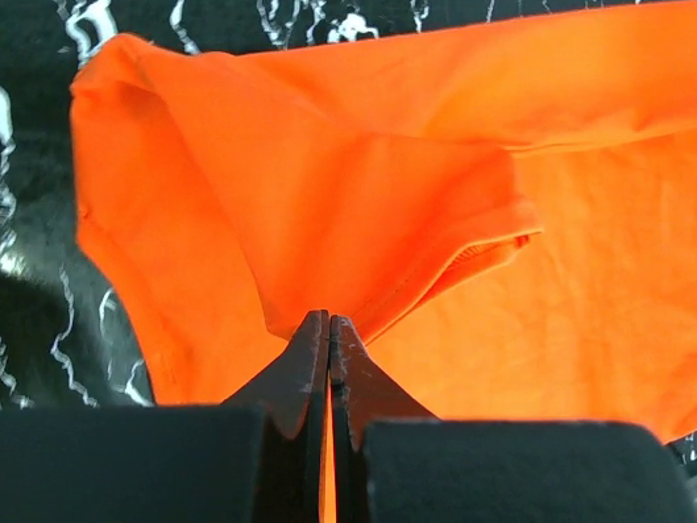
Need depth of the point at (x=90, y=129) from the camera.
235 millimeters.
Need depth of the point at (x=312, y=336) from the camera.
123 millimeters.
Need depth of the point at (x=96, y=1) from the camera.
235 millimeters.
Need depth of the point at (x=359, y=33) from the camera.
287 millimeters.
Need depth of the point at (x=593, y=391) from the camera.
399 millimeters.
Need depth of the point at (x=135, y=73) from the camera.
223 millimeters.
